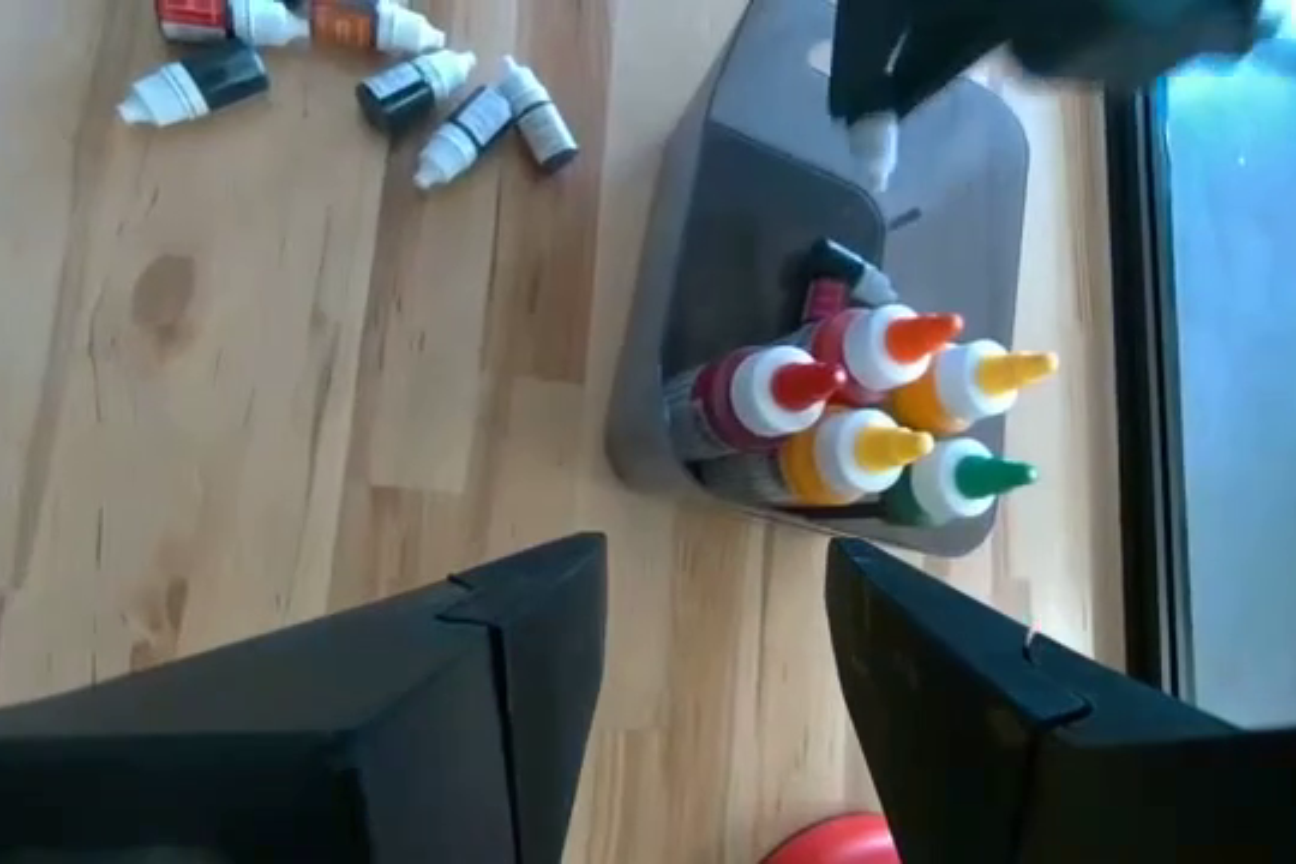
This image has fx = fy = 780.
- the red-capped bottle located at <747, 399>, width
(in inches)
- ~1.3 inches
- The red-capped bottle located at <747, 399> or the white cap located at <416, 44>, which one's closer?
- the red-capped bottle
